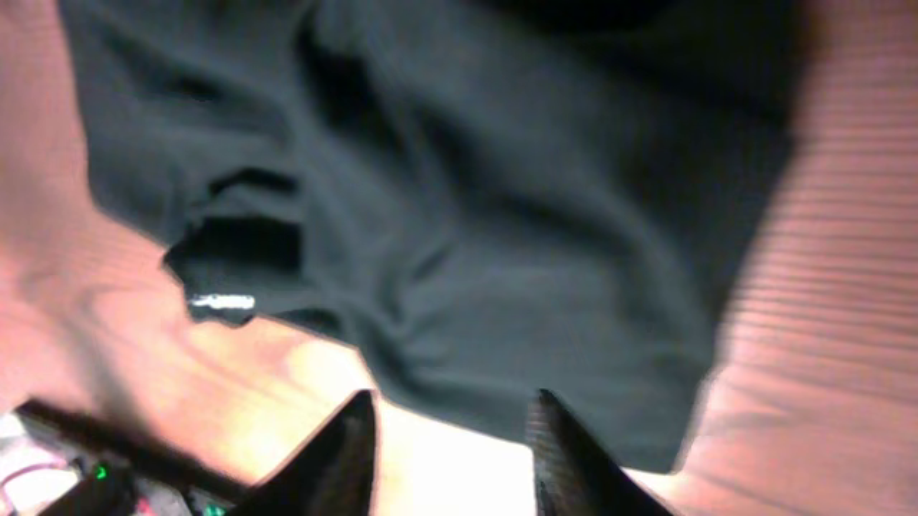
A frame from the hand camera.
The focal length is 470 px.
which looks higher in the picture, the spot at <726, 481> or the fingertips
The fingertips.
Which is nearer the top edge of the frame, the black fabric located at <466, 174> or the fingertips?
The black fabric located at <466, 174>.
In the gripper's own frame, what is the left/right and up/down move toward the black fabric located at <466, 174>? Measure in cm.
right: 0.4 / up: 3.2
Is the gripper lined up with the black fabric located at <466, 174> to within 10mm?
No.
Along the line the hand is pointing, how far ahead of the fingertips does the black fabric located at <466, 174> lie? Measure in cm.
7.9
